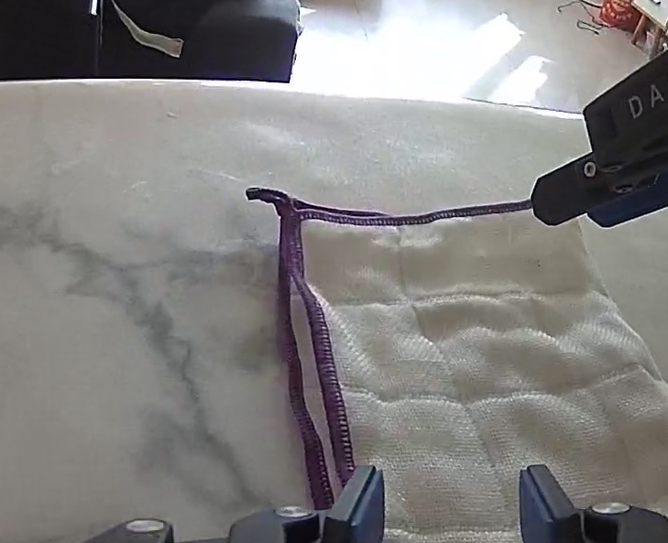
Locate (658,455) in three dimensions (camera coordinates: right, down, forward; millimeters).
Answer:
(115, 66, 218)

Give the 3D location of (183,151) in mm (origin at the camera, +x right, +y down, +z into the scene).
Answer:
(-76, -60, 334)

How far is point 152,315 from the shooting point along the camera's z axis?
9.69 inches

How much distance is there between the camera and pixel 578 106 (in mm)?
2425

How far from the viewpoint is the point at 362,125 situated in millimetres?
379

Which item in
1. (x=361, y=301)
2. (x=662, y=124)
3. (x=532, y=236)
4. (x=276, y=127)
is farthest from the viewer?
(x=276, y=127)

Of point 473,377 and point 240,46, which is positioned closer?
point 473,377

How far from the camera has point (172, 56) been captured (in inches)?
39.91

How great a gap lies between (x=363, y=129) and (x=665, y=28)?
3160 mm

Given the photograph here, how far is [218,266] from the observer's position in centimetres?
27.2

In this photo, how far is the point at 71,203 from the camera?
0.954 ft

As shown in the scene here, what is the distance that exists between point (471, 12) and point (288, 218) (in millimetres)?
3131

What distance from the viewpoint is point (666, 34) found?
9.483ft

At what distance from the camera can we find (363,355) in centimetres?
24.4

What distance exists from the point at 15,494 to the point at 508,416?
6.53 inches

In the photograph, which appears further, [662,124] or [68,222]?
[68,222]

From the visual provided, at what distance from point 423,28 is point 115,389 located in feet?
9.204

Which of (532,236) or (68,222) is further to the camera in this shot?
(532,236)

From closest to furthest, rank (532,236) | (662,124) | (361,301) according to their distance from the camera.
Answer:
(662,124) → (361,301) → (532,236)

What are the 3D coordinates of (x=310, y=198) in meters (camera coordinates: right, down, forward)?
(-0.012, -0.034, 0.318)

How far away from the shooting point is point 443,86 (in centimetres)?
231.7

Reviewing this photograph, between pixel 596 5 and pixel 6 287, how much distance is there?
4.124 meters

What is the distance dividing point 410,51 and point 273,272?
2419 mm
